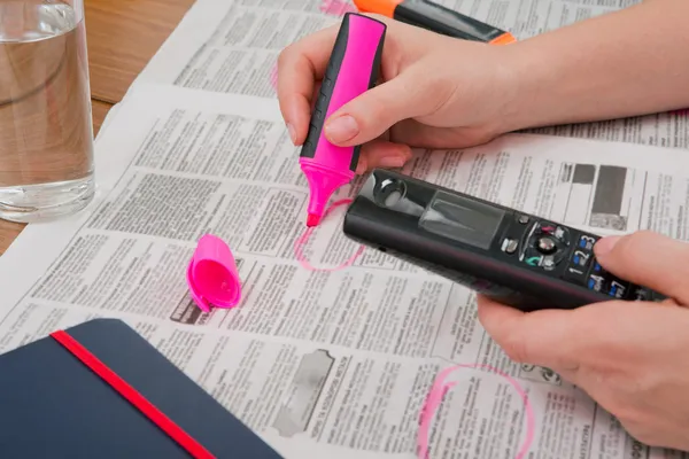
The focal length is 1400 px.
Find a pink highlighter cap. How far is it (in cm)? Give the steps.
Position in the image: (214, 274)
Edges: (208, 234), (218, 306)
Apparent size = sqrt((218 - 208)**2 + (306 - 234)**2) = 73 px
Actual size ~ 3.5 cm
Distance from the camera = focal length * actual size / apparent size = 1400 * 3.5 / 73 = 67.1 cm
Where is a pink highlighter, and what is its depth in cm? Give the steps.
Position in the image: (331, 98)
Edges: (308, 224), (363, 17)
Apparent size = sqrt((363 - 308)**2 + (224 - 17)**2) = 214 px
Actual size ~ 10.8 cm
Distance from the camera = focal length * actual size / apparent size = 1400 * 10.8 / 214 = 70.7 cm
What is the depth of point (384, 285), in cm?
67.7
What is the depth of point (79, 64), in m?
0.696
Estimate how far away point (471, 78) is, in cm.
74.6
